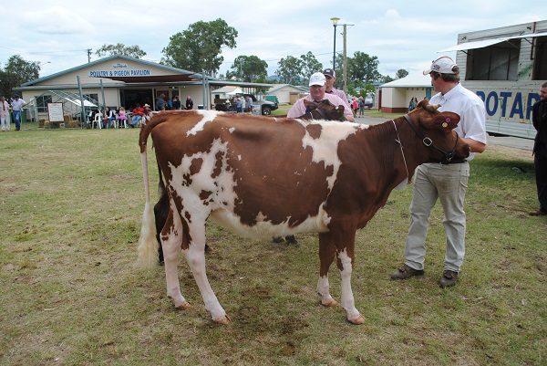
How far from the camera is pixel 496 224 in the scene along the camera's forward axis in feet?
20.1

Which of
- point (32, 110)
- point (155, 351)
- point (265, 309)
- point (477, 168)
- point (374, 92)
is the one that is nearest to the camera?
point (155, 351)

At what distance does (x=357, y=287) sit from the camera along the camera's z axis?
4.35 m

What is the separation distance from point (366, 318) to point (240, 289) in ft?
4.28

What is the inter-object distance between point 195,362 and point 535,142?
668 centimetres

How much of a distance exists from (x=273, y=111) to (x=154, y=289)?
124ft

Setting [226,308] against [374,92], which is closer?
[226,308]

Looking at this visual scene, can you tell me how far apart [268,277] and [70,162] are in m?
8.85

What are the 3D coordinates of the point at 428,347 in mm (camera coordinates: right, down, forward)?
(1223, 1298, 3320)

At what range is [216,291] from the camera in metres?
4.27

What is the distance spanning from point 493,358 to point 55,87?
36.2 meters

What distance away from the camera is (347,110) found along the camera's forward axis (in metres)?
5.43

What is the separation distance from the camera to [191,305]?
157 inches

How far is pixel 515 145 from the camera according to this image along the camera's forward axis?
14.2 metres

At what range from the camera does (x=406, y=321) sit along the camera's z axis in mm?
3682

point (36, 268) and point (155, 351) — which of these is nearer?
point (155, 351)

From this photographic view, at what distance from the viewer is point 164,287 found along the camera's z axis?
434cm

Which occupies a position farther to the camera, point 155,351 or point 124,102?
point 124,102

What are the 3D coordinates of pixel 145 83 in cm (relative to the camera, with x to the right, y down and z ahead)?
(-973, -755, 3189)

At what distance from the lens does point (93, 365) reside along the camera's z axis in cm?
309

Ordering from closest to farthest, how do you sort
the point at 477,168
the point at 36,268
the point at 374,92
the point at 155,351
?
the point at 155,351 → the point at 36,268 → the point at 477,168 → the point at 374,92

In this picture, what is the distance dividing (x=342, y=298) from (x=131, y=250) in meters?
2.82

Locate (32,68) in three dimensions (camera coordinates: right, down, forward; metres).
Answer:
(-29.27, -13.83, 50.94)
